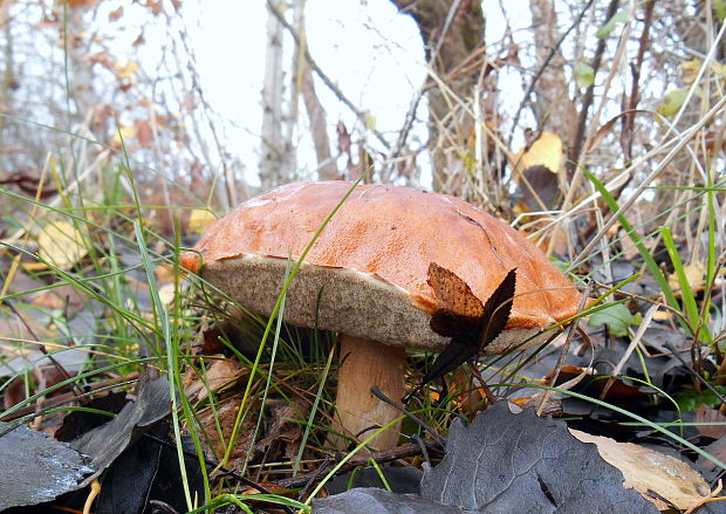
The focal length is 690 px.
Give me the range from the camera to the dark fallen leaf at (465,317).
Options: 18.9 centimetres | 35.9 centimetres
18.9 centimetres
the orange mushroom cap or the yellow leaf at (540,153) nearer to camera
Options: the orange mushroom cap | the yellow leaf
the orange mushroom cap
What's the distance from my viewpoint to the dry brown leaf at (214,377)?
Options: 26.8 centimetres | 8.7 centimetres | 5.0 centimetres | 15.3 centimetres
26.8 centimetres
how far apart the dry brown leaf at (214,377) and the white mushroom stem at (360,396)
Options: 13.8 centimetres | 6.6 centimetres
6.6 centimetres
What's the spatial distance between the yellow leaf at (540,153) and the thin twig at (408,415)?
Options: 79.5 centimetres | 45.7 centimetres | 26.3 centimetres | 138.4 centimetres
26.3 centimetres
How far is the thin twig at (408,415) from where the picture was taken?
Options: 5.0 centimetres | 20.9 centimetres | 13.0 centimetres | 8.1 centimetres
20.9 centimetres
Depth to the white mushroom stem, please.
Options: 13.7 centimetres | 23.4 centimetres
23.4 centimetres
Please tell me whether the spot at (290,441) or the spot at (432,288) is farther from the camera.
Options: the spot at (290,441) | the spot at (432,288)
the spot at (290,441)
